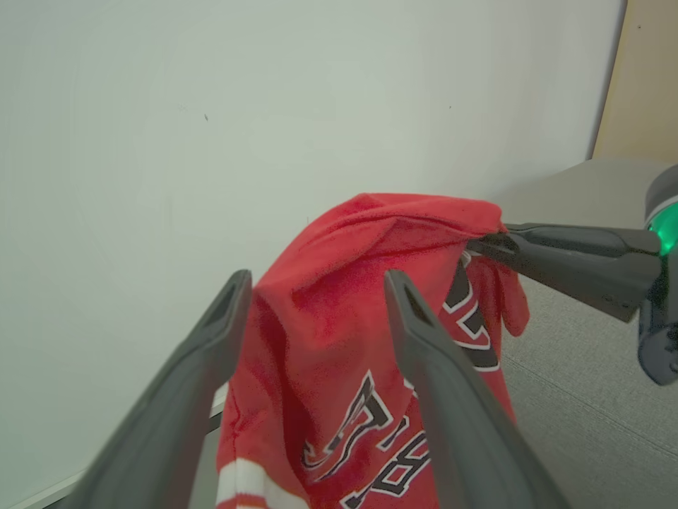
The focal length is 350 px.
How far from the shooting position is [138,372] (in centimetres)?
54.8

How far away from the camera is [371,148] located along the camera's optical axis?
719mm

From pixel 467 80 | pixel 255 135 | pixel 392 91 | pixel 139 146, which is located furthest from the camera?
pixel 467 80

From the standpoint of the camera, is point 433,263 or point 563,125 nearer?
point 433,263

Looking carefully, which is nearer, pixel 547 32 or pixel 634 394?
pixel 634 394

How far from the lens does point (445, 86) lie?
792mm

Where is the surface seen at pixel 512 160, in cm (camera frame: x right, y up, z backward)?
(52.9, 28.6, -108.0)

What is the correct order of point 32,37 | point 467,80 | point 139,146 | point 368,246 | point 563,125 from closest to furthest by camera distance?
point 368,246 → point 32,37 → point 139,146 → point 467,80 → point 563,125

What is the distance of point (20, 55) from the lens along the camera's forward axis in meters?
0.350

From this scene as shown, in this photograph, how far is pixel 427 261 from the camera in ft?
0.500

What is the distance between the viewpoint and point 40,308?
0.433 m

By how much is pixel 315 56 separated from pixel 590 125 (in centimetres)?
126.8

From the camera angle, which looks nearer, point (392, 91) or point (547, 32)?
point (392, 91)

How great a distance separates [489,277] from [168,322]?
53.2 centimetres

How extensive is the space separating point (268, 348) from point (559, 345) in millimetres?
420

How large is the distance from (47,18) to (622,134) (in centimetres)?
152.8

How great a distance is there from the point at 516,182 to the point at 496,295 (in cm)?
109.8

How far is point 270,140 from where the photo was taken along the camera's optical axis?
574mm

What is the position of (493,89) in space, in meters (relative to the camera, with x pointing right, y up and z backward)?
(0.393, 0.421, -0.902)

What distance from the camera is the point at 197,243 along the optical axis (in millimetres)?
550

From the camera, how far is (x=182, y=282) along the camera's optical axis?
55.2 cm

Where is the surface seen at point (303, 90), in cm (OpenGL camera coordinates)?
(-6.0, 27.8, -58.3)

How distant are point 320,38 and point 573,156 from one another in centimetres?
120.4
